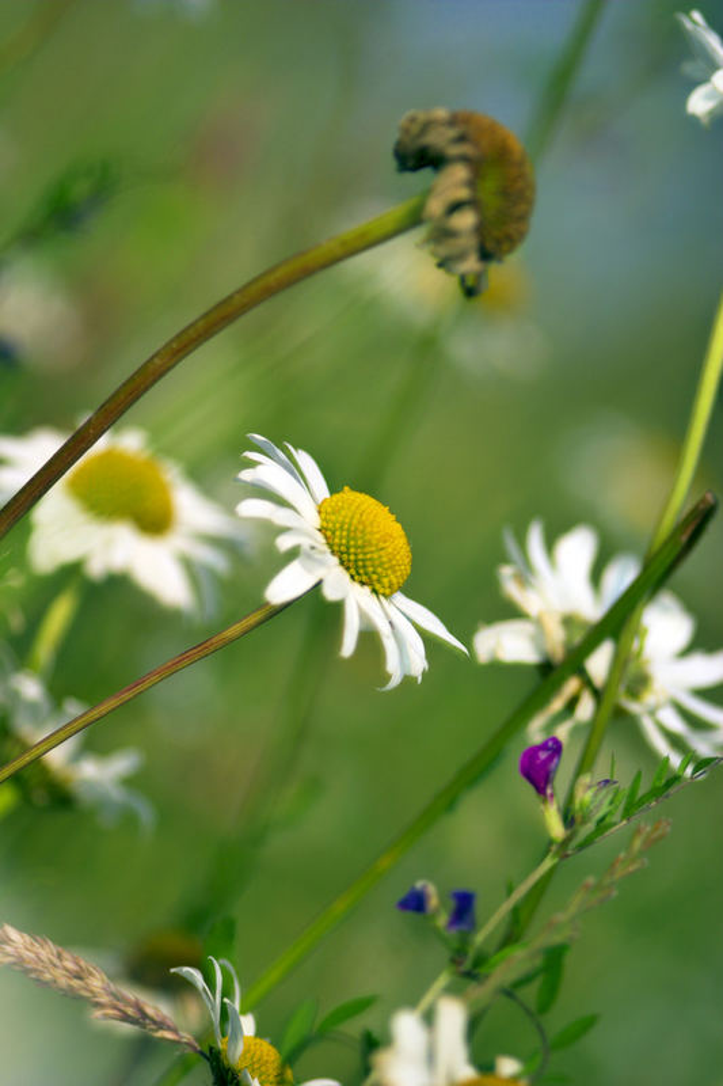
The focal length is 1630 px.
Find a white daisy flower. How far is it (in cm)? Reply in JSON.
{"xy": [342, 557], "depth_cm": 20.1}
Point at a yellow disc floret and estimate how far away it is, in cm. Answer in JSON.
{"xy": [366, 540], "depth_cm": 20.0}
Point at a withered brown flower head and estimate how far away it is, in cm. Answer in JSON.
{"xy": [468, 188], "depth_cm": 19.1}
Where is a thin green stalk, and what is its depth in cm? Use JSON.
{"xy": [494, 743], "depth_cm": 20.4}
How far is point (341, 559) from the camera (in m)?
0.201
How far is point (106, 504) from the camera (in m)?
0.266
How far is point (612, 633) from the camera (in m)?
0.210
